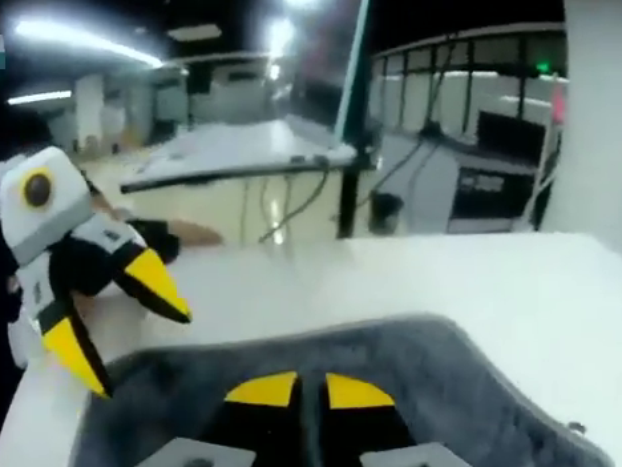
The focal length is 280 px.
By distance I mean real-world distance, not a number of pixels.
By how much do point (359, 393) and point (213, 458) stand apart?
5.9 cm

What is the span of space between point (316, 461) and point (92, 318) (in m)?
0.251

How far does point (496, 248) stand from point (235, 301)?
419mm

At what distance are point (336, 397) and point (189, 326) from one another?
18.6 centimetres

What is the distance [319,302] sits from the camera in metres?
0.275

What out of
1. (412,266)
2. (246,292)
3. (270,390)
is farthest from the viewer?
(412,266)

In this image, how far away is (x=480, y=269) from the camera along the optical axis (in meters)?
0.346

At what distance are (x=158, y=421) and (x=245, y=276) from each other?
18.9 centimetres

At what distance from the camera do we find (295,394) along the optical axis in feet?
0.297

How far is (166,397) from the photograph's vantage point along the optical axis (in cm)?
15.8

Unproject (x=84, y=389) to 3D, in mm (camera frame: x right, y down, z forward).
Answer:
(-180, 122, 143)

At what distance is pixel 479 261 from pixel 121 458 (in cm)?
46.6

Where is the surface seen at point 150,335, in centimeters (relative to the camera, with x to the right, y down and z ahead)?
(-14.4, 9.1, 21.2)

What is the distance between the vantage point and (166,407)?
15.0 centimetres

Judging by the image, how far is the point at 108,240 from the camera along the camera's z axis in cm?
15.1

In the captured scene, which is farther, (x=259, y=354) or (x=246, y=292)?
(x=246, y=292)

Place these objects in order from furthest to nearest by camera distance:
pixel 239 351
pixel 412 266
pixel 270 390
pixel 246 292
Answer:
pixel 412 266, pixel 246 292, pixel 239 351, pixel 270 390

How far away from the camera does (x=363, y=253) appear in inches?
14.53

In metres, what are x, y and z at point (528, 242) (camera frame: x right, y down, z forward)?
(0.434, 0.012, 0.440)

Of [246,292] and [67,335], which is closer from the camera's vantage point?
[67,335]

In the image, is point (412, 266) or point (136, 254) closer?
point (136, 254)

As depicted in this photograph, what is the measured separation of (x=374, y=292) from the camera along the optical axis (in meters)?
0.295

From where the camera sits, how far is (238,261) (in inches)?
13.13
